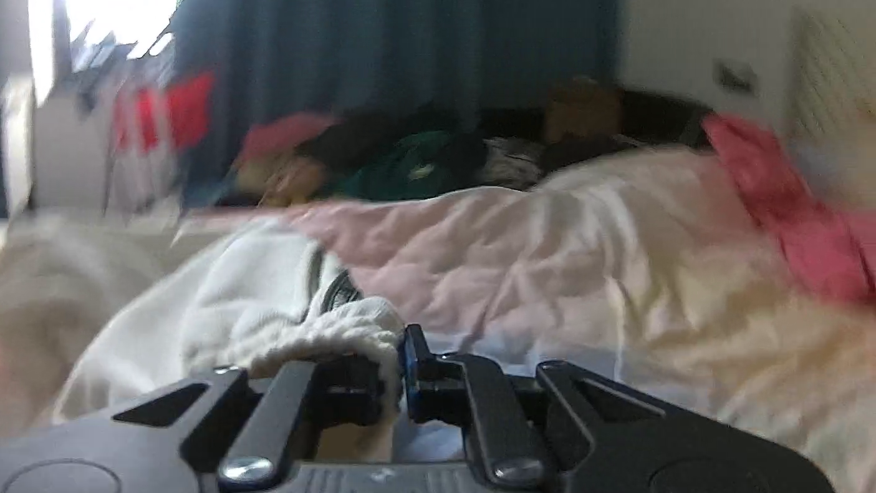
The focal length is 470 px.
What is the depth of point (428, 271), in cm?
52.5
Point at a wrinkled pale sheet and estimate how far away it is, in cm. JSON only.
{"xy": [639, 259], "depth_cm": 48.1}
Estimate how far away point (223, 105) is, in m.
1.621
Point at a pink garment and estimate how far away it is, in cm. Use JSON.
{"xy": [275, 138], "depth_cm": 150.6}
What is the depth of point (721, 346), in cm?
36.0
